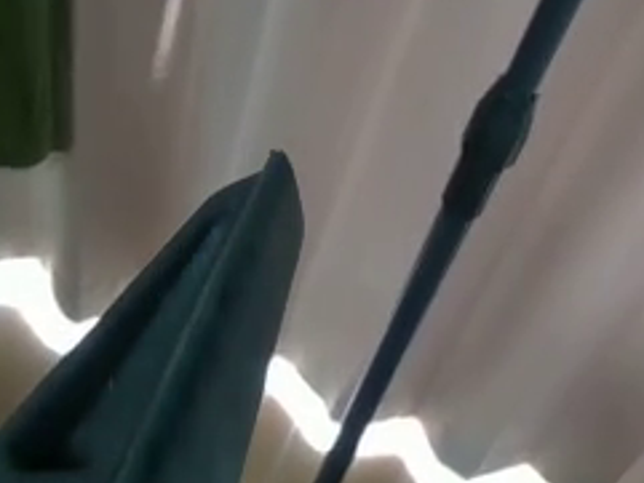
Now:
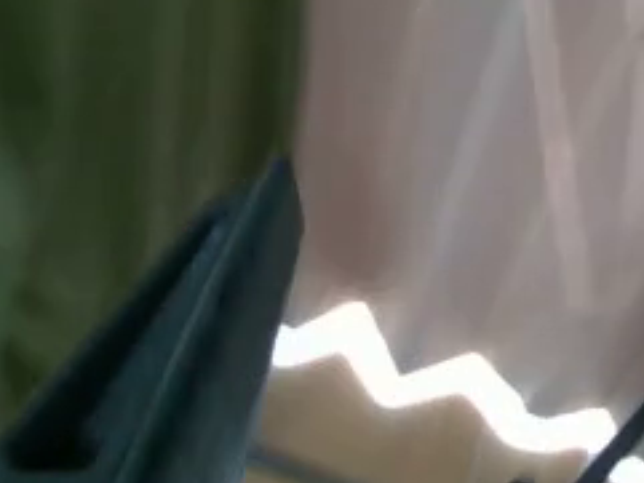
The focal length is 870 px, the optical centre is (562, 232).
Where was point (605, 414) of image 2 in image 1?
[416, 421]
